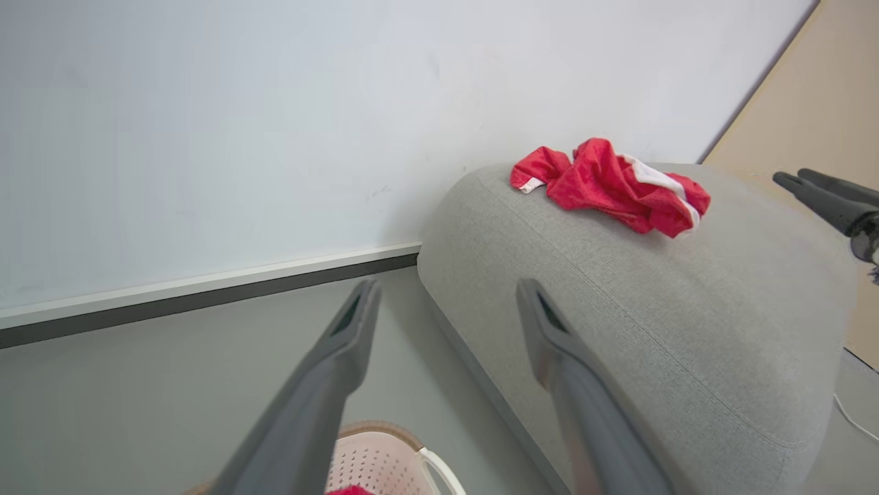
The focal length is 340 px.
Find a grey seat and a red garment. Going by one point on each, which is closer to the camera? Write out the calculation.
Grey seat: at (706, 311), depth ≈ 36.1 cm
Red garment: at (608, 183), depth ≈ 44.3 cm
Depths: 36.1 < 44.3
Answer: grey seat
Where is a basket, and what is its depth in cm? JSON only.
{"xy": [382, 459], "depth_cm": 39.5}
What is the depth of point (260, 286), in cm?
62.2
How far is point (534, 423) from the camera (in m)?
0.454
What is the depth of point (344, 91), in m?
0.477
